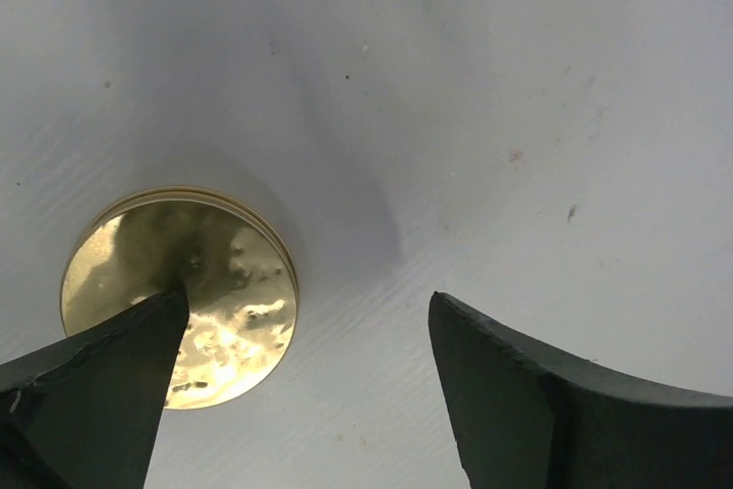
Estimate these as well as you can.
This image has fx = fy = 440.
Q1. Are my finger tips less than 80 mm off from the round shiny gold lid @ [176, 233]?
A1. Yes

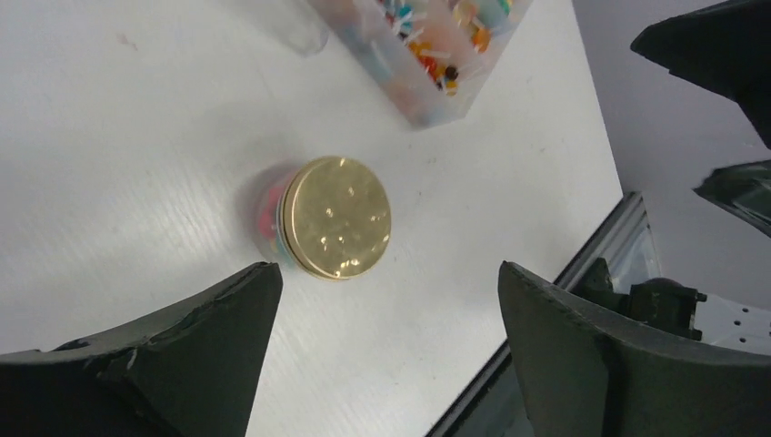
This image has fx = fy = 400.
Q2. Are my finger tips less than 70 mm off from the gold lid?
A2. No

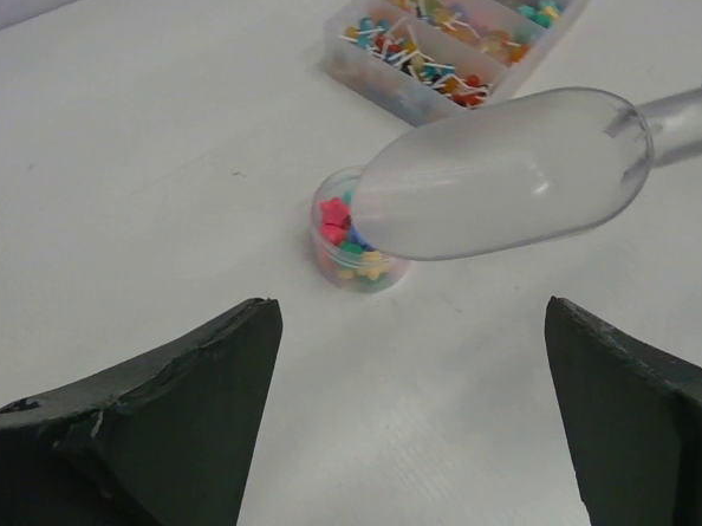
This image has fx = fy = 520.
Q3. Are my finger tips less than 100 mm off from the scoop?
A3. Yes

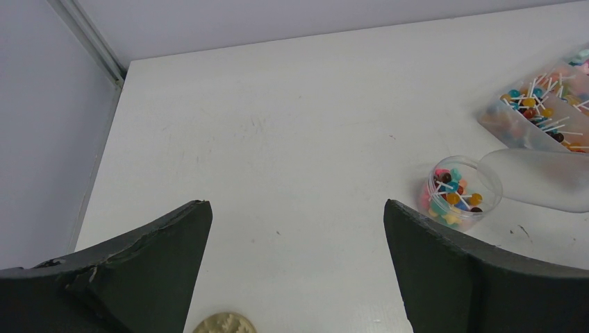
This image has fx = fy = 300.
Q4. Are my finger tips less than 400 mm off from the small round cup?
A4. Yes

